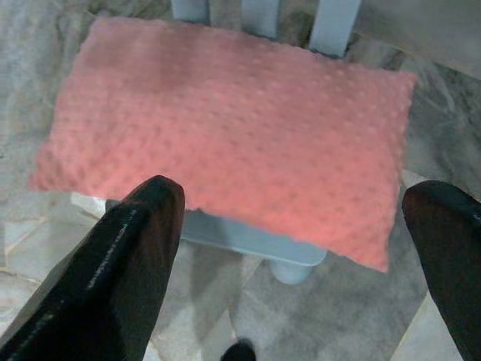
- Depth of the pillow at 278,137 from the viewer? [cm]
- Roughly 38 centimeters.
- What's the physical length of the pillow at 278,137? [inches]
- It measures roughly 16 inches.
